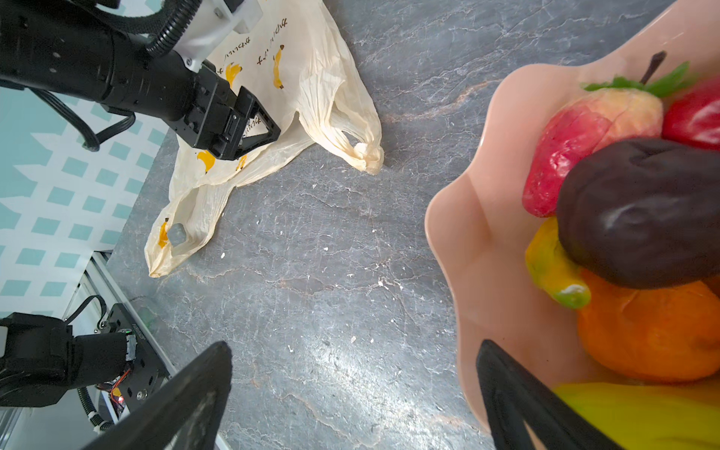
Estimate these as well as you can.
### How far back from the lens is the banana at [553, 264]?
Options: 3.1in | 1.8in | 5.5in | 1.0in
5.5in

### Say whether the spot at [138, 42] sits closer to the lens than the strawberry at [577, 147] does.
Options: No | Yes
No

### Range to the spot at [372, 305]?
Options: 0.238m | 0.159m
0.238m

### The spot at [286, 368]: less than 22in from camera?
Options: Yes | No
Yes

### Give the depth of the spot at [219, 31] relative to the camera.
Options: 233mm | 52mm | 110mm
233mm

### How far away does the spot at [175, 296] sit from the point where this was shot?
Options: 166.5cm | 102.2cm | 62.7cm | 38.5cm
38.5cm

